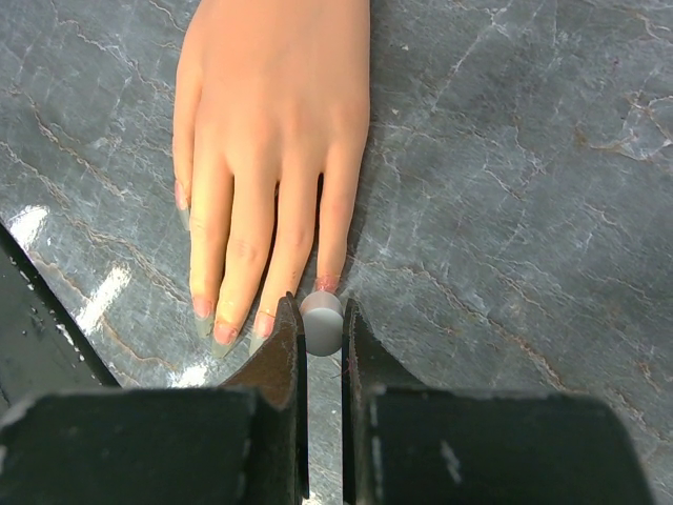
Is it more than 0.063 meters from the camera to the spot at (588, 221)? (yes/no)
Answer:
Yes
how about the spot at (445, 47), is it farther than 0.1 meters from the camera
(yes/no)
Answer:
Yes
Find the depth of the spot at (320, 412).
Answer:
Approx. 0.182 meters
How far off is the spot at (224, 297) from whoever took this picture?
Answer:
Approx. 0.182 meters
What's farther from the viewpoint: the spot at (153, 104) or the spot at (352, 208)?
Answer:
The spot at (153, 104)
What depth does the camera see the spot at (218, 173) at?
Answer:
Approx. 0.165 meters
What is the true 3D distance from the spot at (445, 47) to the spot at (218, 173)?
Answer:
Approx. 0.103 meters
